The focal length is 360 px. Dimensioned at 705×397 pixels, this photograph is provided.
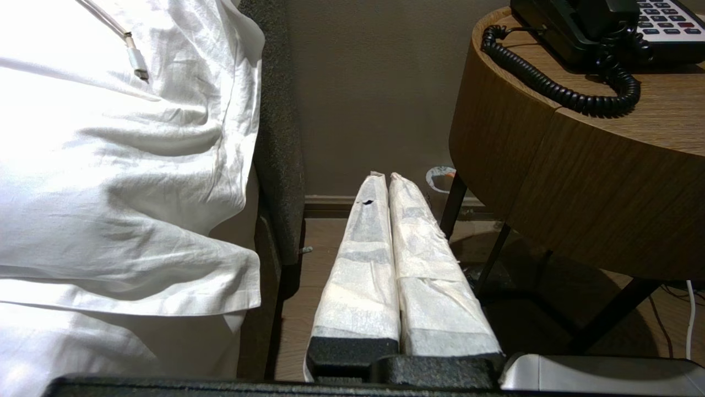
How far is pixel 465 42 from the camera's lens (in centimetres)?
67.7

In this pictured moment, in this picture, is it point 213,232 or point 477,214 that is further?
point 477,214

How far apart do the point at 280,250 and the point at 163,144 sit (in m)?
0.46

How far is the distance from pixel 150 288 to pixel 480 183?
0.37 metres

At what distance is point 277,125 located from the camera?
1.842ft

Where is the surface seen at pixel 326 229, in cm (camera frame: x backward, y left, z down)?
(-100.9, 7.1, 7.0)

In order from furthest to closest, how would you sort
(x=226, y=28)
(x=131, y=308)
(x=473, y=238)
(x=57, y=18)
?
1. (x=473, y=238)
2. (x=226, y=28)
3. (x=57, y=18)
4. (x=131, y=308)

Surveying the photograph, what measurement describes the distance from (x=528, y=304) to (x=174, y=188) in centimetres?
83.6

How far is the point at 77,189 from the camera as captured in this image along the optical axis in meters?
0.21

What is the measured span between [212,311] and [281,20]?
48.4 cm

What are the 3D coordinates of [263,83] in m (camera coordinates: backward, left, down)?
(-0.464, 0.115, -0.159)

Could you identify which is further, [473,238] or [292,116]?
[473,238]

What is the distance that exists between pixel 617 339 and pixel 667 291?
205mm

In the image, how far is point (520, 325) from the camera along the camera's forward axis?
0.81 metres

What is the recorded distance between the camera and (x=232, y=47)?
374mm

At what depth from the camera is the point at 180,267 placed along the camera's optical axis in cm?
25.5

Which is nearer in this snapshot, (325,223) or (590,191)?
(590,191)

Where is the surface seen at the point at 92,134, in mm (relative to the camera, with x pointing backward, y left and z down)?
(-239, 175, -48)

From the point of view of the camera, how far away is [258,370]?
563 mm

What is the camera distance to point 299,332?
0.78 m

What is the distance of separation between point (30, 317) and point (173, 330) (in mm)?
92

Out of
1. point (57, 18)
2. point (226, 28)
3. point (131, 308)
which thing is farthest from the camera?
point (226, 28)

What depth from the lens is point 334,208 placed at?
3.319ft
